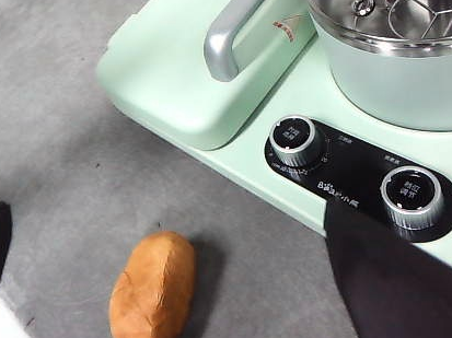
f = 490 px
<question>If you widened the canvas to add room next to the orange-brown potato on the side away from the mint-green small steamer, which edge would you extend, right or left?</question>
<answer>Left</answer>
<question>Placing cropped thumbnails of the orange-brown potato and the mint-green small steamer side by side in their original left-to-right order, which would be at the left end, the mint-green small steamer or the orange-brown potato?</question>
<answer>The orange-brown potato</answer>
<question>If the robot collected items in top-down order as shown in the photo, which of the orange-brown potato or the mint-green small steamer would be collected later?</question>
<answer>The orange-brown potato</answer>
